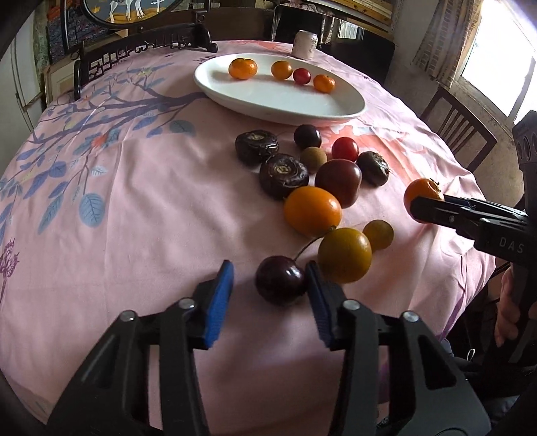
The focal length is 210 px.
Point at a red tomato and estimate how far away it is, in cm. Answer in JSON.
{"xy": [344, 149], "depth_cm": 18.8}
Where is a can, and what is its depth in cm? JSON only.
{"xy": [304, 44], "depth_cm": 42.0}
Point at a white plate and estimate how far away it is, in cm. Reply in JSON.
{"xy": [263, 97], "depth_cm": 25.1}
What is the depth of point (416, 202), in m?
0.134
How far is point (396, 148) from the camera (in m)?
0.250
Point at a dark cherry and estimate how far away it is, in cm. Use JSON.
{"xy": [280, 280], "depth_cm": 10.1}
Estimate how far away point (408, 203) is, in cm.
14.5
